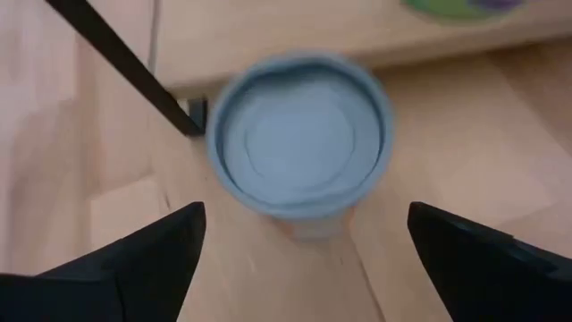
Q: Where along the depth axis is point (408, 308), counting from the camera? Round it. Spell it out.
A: thirteen centimetres
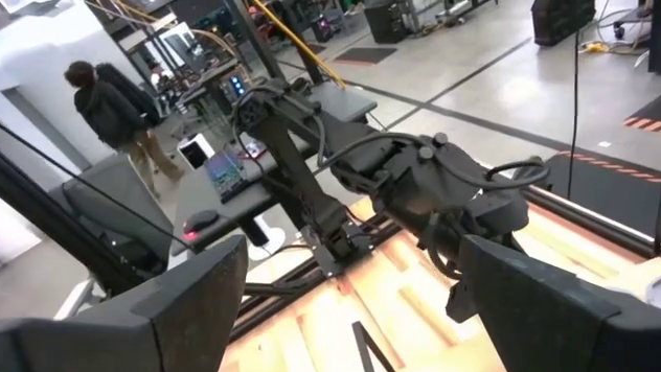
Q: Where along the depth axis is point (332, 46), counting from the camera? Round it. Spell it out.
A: six hundred three centimetres
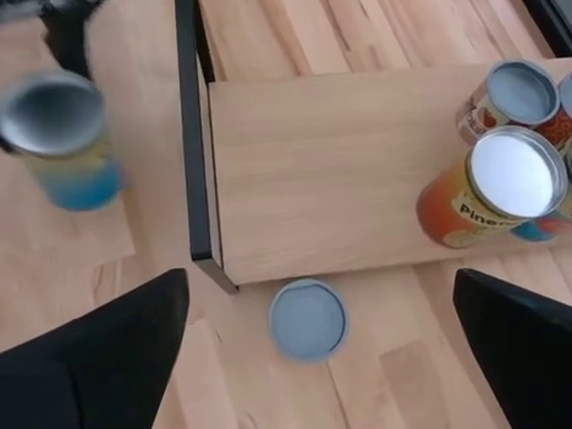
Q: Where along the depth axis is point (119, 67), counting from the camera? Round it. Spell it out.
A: forty-four centimetres
